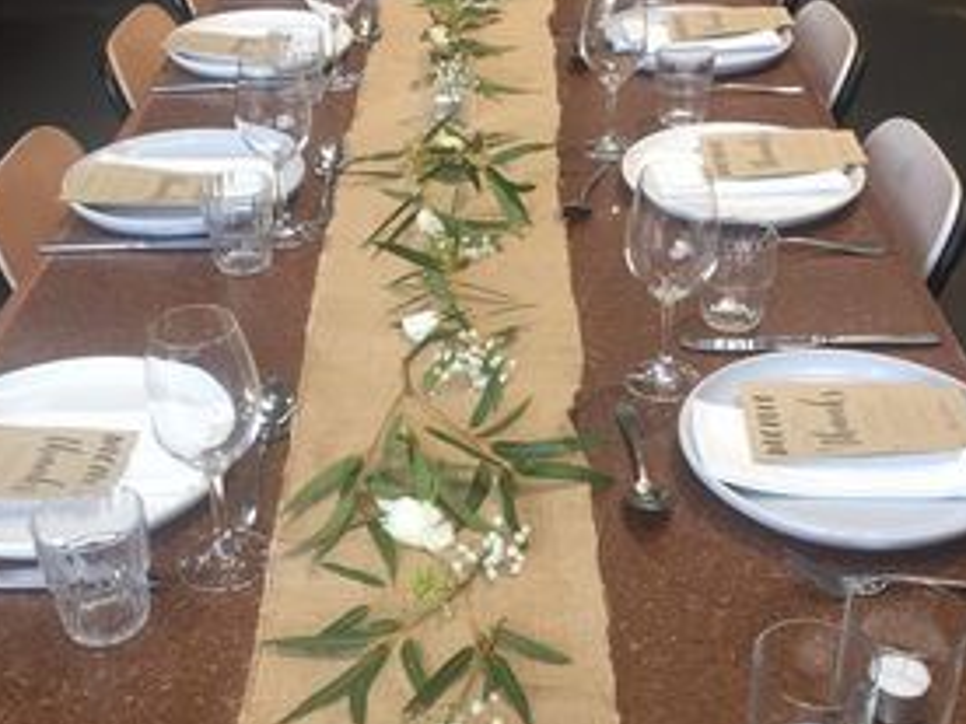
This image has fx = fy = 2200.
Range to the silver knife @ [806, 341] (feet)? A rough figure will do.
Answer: 6
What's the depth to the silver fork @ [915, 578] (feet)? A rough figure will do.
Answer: 5
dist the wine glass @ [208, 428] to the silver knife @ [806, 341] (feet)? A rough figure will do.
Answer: 2
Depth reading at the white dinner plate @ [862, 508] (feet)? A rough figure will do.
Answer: 5
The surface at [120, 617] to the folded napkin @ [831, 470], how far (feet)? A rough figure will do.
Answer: 2
